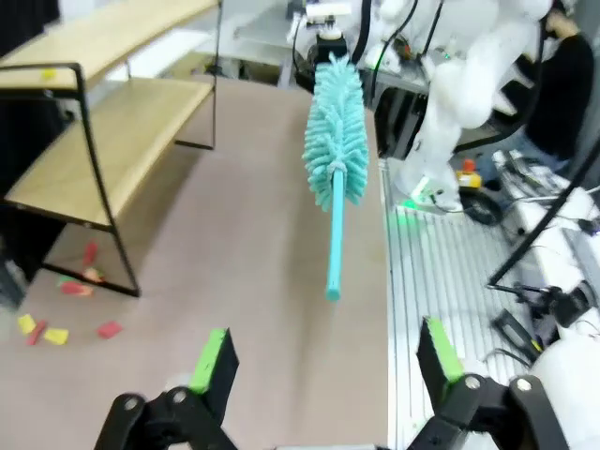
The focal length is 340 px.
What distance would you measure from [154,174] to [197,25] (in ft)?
5.827

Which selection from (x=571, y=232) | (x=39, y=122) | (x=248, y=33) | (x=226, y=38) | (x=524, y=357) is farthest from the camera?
(x=226, y=38)

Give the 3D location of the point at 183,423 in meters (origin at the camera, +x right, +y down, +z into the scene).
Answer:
(-0.034, 0.054, 0.081)

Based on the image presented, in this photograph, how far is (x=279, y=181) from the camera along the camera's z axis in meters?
0.714

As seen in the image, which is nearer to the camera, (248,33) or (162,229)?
(162,229)

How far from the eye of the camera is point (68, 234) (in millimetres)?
514

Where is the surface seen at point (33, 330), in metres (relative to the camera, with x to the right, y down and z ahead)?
(-0.414, 0.152, 0.385)

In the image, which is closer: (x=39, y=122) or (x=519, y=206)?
(x=39, y=122)

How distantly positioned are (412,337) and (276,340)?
0.346 metres

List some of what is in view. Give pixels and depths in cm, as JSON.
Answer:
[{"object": "shelf", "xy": [104, 141], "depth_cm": 45.8}]

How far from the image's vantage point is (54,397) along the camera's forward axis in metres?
0.336

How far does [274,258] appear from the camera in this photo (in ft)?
1.892

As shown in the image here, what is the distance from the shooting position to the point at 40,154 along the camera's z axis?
0.554 metres

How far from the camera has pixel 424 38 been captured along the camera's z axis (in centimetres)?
243.6

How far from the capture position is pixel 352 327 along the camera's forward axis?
51.5 centimetres

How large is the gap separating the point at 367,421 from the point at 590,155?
22.18 inches

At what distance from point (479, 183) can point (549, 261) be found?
1.176 feet

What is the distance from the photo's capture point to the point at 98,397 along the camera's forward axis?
35.9 centimetres
